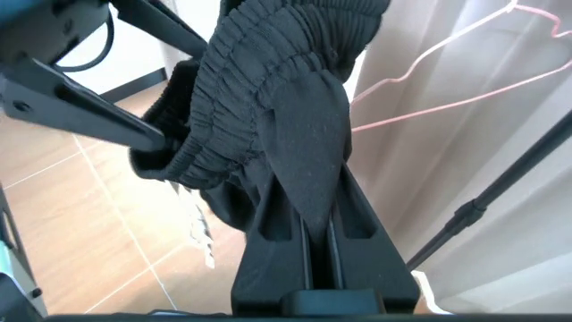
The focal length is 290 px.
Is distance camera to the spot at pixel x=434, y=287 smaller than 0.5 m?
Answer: no
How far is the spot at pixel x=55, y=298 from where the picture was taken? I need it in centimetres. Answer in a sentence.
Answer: From the viewpoint of this photo, the spot at pixel x=55, y=298 is 108.1 cm away.
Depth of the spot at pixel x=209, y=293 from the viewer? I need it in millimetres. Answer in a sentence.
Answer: From where the picture was taken, the spot at pixel x=209, y=293 is about 1135 mm away.
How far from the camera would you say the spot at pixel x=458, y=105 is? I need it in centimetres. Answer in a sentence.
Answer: The estimated depth of the spot at pixel x=458, y=105 from the camera is 62.6 cm.
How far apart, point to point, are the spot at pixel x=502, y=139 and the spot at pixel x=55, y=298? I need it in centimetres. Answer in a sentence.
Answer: From the spot at pixel x=502, y=139 to the spot at pixel x=55, y=298 it is 151.3 cm.
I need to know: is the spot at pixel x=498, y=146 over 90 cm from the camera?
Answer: no
